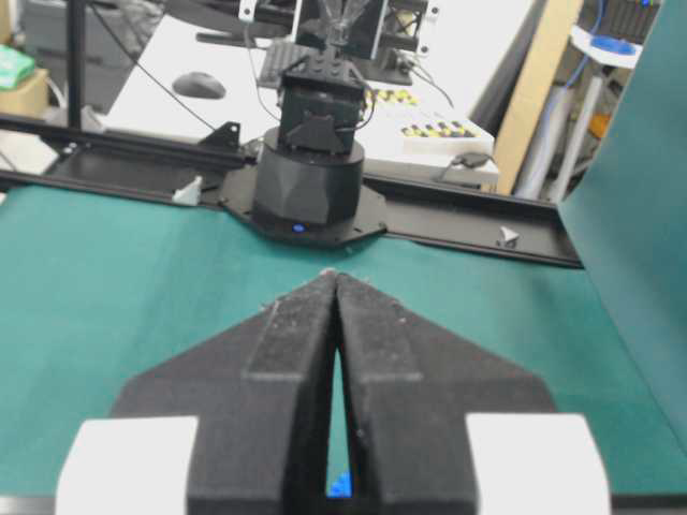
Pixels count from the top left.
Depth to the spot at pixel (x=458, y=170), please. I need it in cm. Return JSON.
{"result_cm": 108.5}
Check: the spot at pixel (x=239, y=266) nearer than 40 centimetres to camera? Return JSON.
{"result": false}
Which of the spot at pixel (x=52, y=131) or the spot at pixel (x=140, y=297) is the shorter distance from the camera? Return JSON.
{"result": "spot at pixel (x=140, y=297)"}
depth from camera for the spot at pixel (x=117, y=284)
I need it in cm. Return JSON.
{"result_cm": 65.6}
